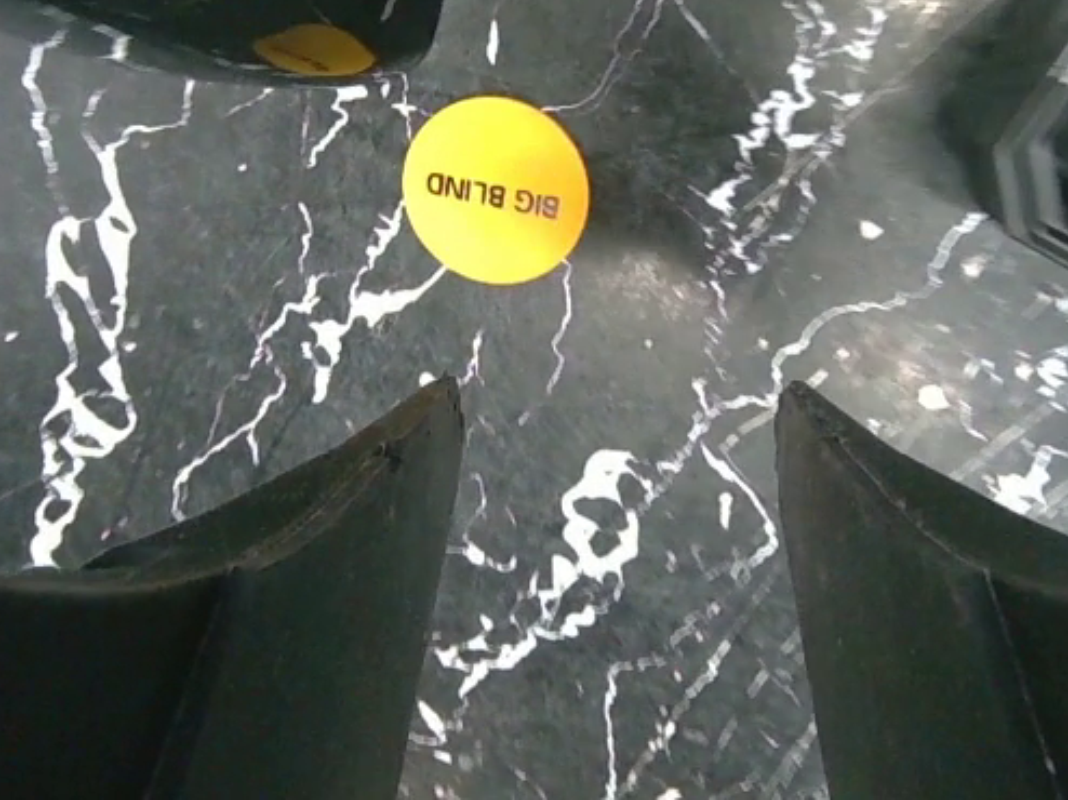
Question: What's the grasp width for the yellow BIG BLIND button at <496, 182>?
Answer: 1.9 inches.

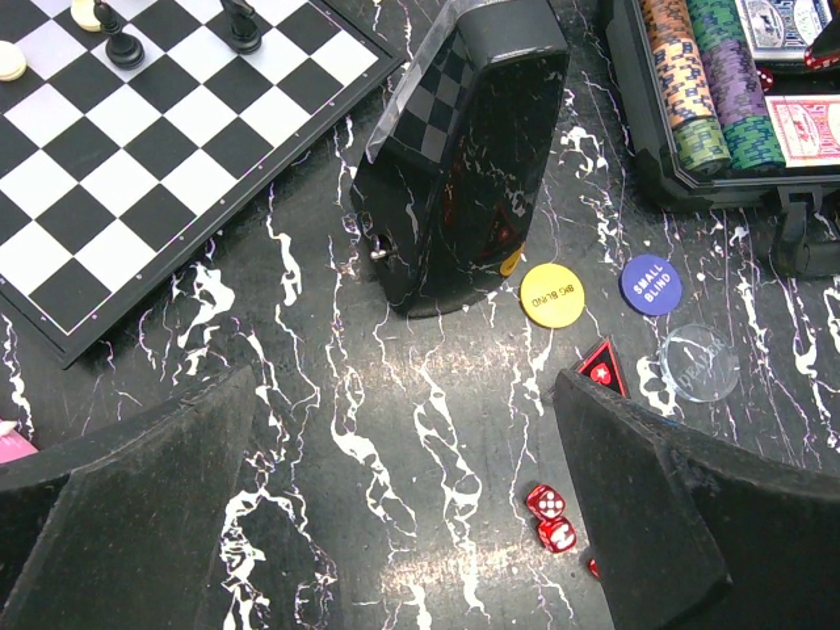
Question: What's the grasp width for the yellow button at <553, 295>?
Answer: 1.9 inches.

